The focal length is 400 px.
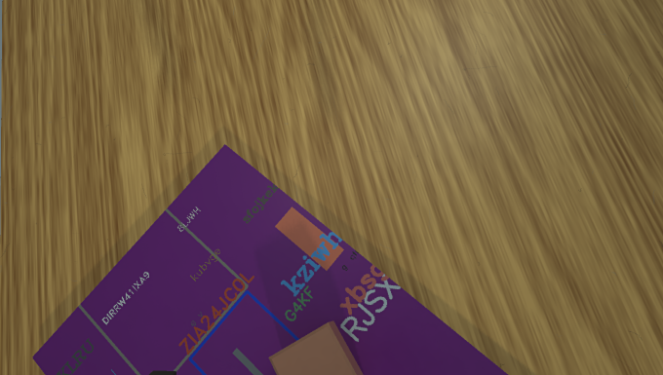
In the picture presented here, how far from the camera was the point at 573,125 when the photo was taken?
0.24 meters

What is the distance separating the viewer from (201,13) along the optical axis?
0.955 ft

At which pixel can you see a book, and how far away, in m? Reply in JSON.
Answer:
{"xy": [250, 304], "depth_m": 0.219}

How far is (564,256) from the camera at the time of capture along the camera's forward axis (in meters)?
0.22

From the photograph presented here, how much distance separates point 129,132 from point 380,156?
0.557 ft

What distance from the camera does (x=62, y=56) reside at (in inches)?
11.51

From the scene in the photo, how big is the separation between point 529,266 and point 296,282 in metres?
0.12

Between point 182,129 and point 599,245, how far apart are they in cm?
25.3

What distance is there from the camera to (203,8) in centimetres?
29.2

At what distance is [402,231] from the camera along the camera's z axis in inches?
9.16

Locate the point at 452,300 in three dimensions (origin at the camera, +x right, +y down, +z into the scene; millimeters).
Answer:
(64, 60, 220)

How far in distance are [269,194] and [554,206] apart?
15.8 cm

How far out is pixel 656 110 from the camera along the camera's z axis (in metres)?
0.24

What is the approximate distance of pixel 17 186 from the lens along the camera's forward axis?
26.4cm

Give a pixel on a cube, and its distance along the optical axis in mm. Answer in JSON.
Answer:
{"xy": [318, 372], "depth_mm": 177}

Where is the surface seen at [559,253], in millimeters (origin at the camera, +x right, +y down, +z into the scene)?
(120, 35, 222)
